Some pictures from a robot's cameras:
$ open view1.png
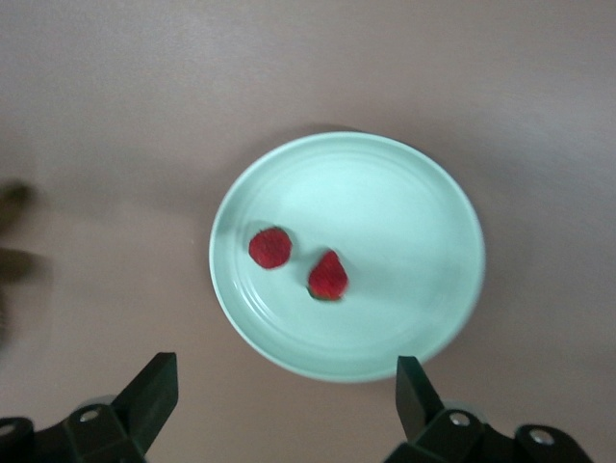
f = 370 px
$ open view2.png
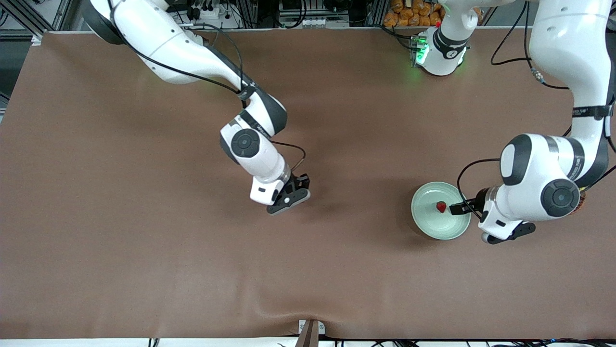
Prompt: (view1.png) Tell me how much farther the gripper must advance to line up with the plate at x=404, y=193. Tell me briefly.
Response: 0.114 m more.

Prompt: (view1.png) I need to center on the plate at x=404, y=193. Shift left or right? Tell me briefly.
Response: Hmm, right.

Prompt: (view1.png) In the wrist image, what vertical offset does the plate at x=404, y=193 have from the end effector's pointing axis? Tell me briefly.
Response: Estimate: 0.083 m up.

